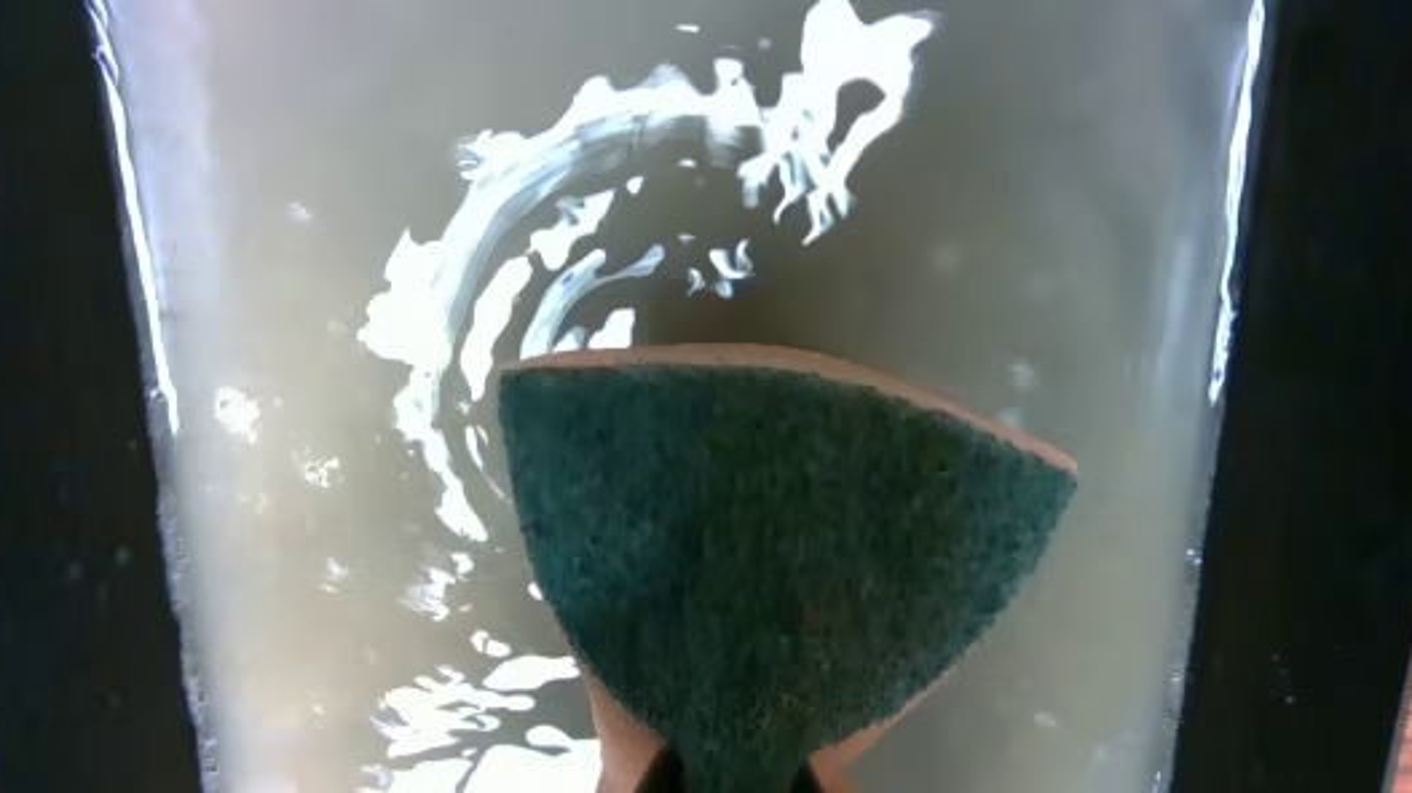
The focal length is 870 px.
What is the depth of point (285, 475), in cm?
14.1
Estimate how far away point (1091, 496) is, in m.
0.146
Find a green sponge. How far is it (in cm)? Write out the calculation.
Position in the image: (791, 521)
Edges: (507, 440), (892, 714)
Size in pixels = sqrt((892 - 507)^2 + (714 - 440)^2) = 473 px
Real size ≈ 4.8 cm
Distance = focal length * real size / size in pixels = 870 * 4.8 / 473 = 8.8 cm
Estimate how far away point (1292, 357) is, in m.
0.127
